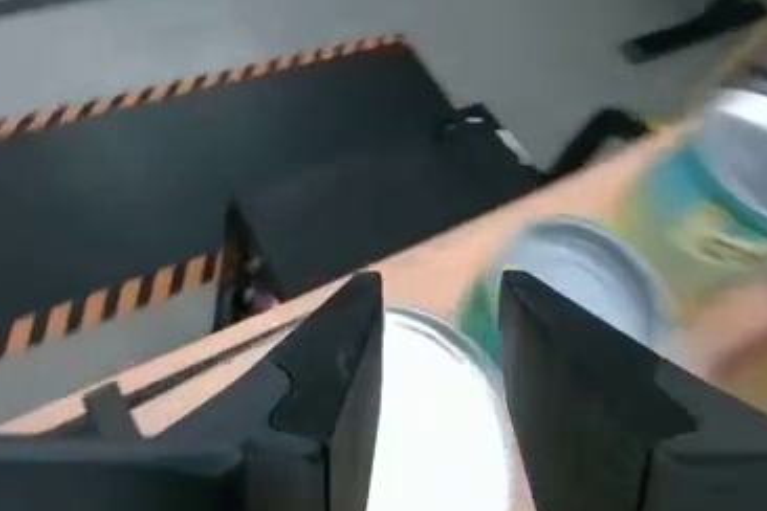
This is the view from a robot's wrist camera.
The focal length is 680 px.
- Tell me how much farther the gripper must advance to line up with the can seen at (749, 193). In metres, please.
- The approach depth from the fingertips to the can seen at (749, 193) is about 0.137 m.
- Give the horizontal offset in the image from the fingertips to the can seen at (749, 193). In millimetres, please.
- The sideways correction needed to align the end effector with the can seen at (749, 193) is 128 mm right.
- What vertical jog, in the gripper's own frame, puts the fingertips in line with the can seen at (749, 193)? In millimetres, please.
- The TCP, moving up or down in gripper coordinates to center on the can seen at (749, 193), needs to go 35 mm down.
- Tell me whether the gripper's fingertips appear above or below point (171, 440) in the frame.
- In the frame, the gripper's fingertips are above point (171, 440).
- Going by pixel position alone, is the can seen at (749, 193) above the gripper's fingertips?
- Yes.
